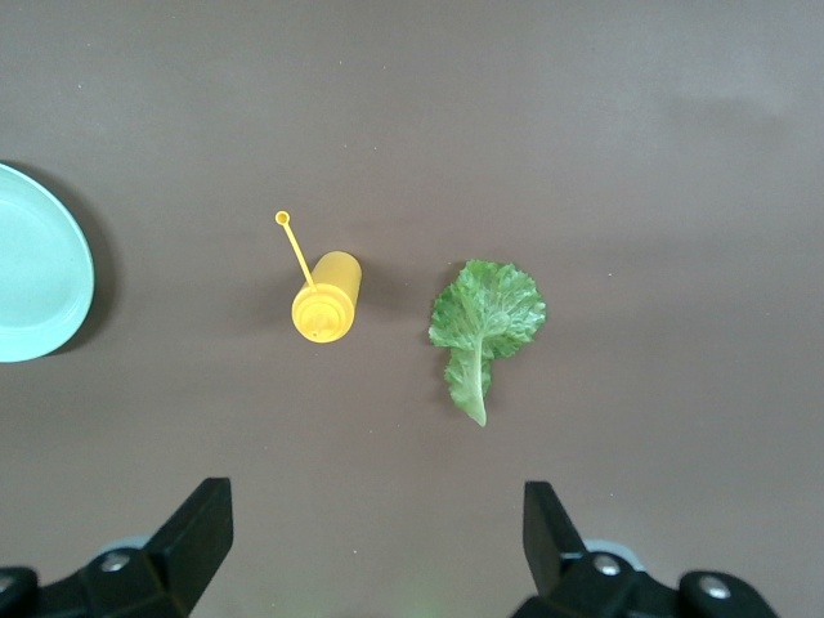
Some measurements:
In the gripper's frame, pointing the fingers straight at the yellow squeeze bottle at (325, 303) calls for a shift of 0.053 m left and 0.042 m up.
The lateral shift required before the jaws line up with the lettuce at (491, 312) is 0.092 m right.
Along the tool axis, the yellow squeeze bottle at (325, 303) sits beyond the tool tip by 0.209 m.
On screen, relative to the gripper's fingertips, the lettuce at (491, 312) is higher.
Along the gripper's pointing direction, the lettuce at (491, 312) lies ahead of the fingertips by 0.352 m.
